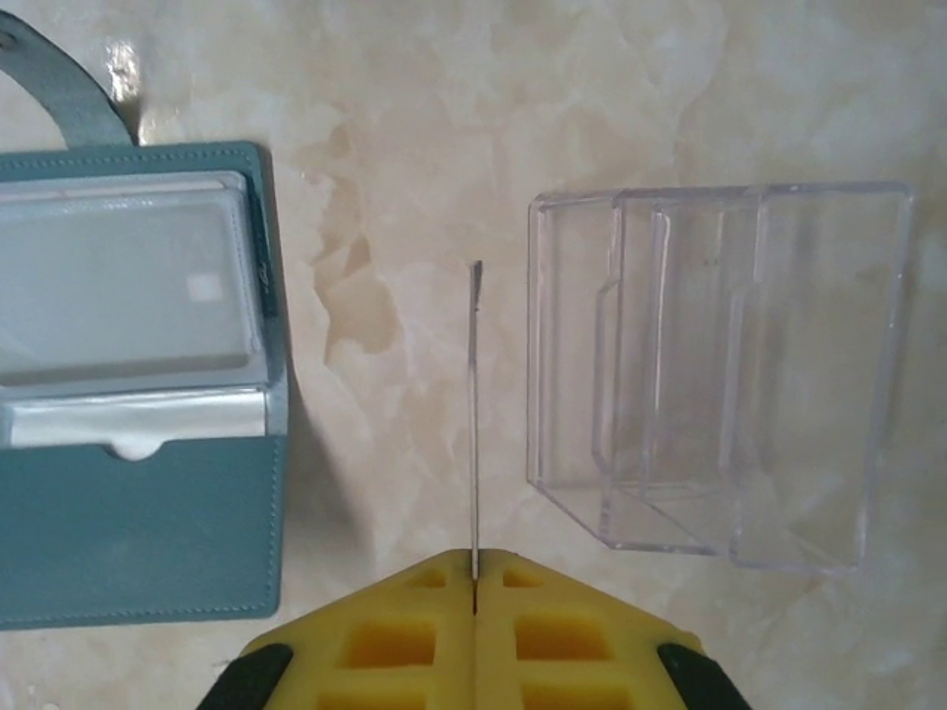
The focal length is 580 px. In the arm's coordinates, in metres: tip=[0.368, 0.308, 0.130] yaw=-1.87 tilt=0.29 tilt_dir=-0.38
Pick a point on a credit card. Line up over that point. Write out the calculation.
Credit card: at (475, 414)
Where the gripper would land: (466, 406)
Error right in the image ≈ 0.003 m
Error up in the image ≈ -0.003 m
Image right, in the arm's axes = (cos(yaw), sin(yaw)) = (cos(-1.87), sin(-1.87)) = (-0.295, -0.956)
Image up, in the arm's axes = (-sin(yaw), cos(yaw)) = (0.956, -0.295)
Move = error right × image right + error up × image up = 0.003 × (-0.295, -0.956) + (-0.003) × (0.956, -0.295) = (-0.004, -0.002) m
New position = tip + move = (0.368, 0.308) + (-0.004, -0.002) = (0.364, 0.306) m
Length of the move = √((-0.004)² + (-0.002)²) = 0.004 m
Lined up already (within 0.02 m)? 0.004 < 0.02, so yes
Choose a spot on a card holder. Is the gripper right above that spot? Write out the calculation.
Card holder: at (133, 548)
Where the gripper would land: (466, 406)
Error right in the image ≈ -0.109 m
Error up in the image ≈ -0.040 m
Image right, in the arm's axes = (cos(yaw), sin(yaw)) = (cos(-1.87), sin(-1.87)) = (-0.295, -0.956)
Image up, in the arm's axes = (-sin(yaw), cos(yaw)) = (0.956, -0.295)
Move = error right × image right + error up × image up = -0.109 × (-0.295, -0.956) + (-0.040) × (0.956, -0.295) = (-0.006, 0.116) m
New position = tip + move = (0.368, 0.308) + (-0.006, 0.116) = (0.362, 0.424) m
Length of the move = √((-0.006)² + 0.116²) = 0.116 m
Lined up (within 0.02 m)? 0.116 ≥ 0.02, so no
